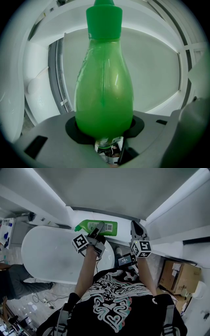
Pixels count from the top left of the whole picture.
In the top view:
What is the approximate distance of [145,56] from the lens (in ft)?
0.555

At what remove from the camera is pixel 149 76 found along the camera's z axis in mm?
181

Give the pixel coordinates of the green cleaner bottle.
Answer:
(104, 95)

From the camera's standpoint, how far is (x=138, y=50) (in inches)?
6.59

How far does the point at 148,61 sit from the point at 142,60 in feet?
0.131

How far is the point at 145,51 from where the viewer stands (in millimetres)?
166

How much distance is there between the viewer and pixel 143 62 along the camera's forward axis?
0.569 ft

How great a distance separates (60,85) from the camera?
0.882 ft

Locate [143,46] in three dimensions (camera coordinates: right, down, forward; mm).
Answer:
(180, -174, 163)

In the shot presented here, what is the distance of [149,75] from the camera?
7.11 inches

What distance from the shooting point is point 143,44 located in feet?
0.530

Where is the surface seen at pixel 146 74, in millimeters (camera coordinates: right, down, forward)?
(182, -40, 180)
